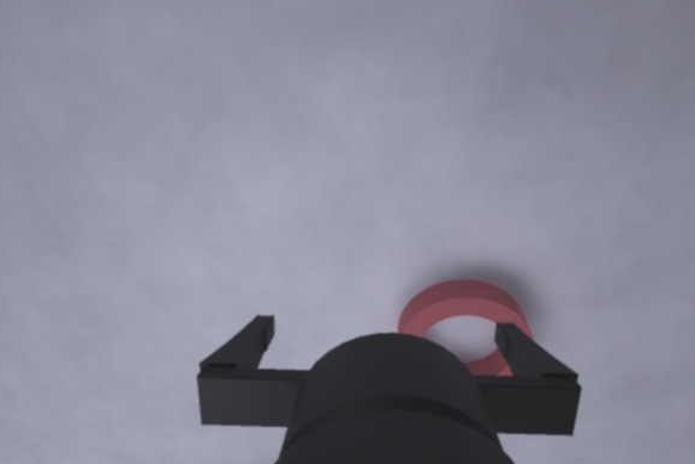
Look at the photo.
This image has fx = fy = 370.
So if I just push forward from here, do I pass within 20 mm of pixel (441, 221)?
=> no
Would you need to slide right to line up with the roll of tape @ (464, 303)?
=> yes
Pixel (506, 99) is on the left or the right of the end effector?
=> right
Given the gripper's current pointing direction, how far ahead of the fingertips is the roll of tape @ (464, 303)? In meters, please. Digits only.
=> 0.098
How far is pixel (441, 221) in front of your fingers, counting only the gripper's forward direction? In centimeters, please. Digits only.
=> 11.1
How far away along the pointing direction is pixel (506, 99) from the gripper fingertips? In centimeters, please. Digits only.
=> 9.0
